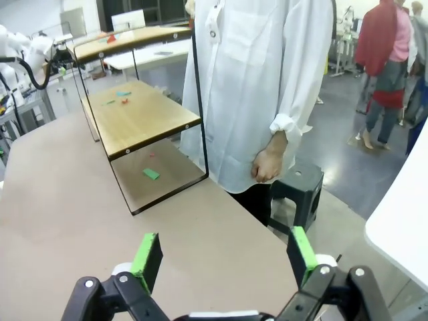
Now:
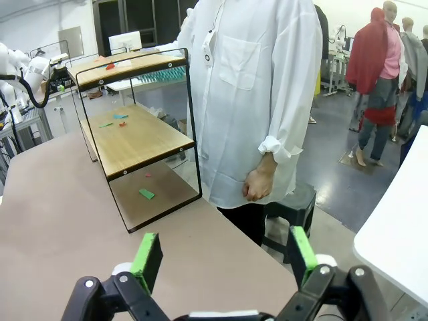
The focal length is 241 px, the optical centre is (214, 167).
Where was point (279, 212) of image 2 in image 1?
[286, 193]
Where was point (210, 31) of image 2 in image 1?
[215, 7]
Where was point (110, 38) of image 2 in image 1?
[113, 17]
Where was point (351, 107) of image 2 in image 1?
[358, 89]
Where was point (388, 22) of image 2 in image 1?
[397, 4]
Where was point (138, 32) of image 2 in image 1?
[141, 11]
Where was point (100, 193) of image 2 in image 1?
[103, 174]
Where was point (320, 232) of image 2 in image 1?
[327, 215]
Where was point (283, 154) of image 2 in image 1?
[296, 132]
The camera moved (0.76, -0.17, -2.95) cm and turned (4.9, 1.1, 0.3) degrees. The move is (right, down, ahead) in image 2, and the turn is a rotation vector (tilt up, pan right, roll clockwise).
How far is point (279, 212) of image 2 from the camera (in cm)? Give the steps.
Match in image 1: (286, 193)
Lens distortion: small
Corrected for the turn = (286, 193) rotated by (-4.9, -1.1, -0.3) degrees = (282, 214)
Shift in x = 282 − 279 = 3 px, too small to triangulate
Depth by eye ≈ 126.3 cm
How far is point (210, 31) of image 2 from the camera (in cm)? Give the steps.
Match in image 1: (215, 7)
Lens distortion: too large to triangulate
Depth by eye ≈ 60.3 cm
